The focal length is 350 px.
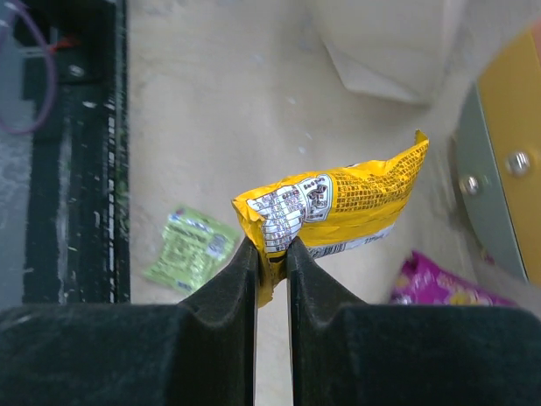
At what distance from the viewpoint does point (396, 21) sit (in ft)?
1.082

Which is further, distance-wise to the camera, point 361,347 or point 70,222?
point 70,222

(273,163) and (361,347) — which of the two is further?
(273,163)

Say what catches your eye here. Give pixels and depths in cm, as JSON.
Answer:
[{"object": "yellow packet", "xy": [340, 207], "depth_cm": 14.4}]

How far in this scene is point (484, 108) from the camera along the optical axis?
347mm

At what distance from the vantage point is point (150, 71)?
489 mm

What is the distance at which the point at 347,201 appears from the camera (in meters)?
0.145

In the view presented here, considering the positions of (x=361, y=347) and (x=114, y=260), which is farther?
(x=114, y=260)

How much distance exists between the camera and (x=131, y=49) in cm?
49.9

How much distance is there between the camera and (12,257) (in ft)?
1.426

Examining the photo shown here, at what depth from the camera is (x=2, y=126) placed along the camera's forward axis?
472 mm

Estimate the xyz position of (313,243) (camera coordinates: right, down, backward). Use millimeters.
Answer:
(19, 18, -153)

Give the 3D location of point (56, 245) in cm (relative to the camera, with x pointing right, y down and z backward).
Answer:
(-27.1, 5.4, -43.6)

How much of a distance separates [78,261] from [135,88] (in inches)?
9.65

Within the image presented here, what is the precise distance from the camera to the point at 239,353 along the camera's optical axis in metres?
0.066

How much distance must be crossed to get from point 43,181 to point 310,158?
0.353m

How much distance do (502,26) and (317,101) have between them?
0.939 ft

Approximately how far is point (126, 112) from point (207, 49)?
144mm
